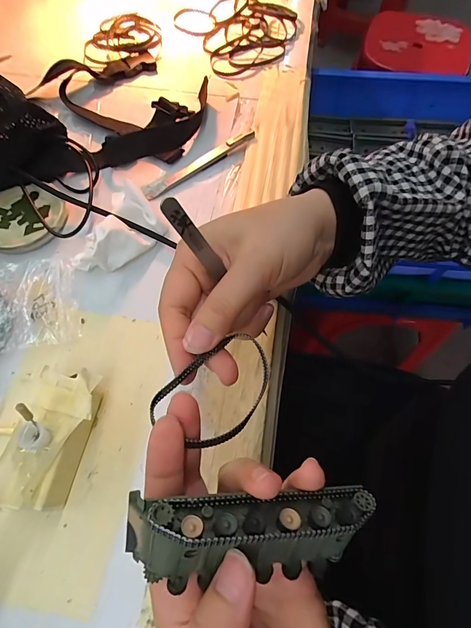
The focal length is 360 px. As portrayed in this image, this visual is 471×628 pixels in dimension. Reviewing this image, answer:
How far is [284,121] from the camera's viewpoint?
38.5 centimetres

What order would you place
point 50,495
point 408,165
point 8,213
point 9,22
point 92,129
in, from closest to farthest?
point 50,495, point 408,165, point 8,213, point 92,129, point 9,22

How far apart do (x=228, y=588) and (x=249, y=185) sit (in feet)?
1.04

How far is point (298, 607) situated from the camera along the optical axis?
164mm

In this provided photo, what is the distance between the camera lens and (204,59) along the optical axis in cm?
43.7

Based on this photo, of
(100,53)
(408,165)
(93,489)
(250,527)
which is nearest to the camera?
(250,527)

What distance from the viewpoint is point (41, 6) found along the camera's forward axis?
0.52 m

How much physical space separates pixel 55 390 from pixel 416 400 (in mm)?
313

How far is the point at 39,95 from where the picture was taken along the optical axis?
1.324 feet

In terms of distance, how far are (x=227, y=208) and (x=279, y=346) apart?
0.483ft

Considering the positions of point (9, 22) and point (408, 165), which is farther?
point (9, 22)

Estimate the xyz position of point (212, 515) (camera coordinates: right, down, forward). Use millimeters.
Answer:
(-9, 77, 136)

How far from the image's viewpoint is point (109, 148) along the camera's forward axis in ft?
1.17

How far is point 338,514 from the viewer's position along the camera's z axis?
147mm

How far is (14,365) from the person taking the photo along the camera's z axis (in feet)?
0.89

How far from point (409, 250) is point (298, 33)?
374 mm

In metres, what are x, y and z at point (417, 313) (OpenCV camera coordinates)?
(0.301, -0.001, 0.589)

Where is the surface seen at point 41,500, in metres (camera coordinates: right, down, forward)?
(-0.114, 0.110, 0.210)

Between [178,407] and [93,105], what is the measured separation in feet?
1.30

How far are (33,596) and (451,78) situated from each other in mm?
824

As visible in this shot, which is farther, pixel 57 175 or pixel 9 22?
pixel 9 22

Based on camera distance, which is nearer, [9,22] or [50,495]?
[50,495]

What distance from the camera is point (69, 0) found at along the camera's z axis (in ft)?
1.72
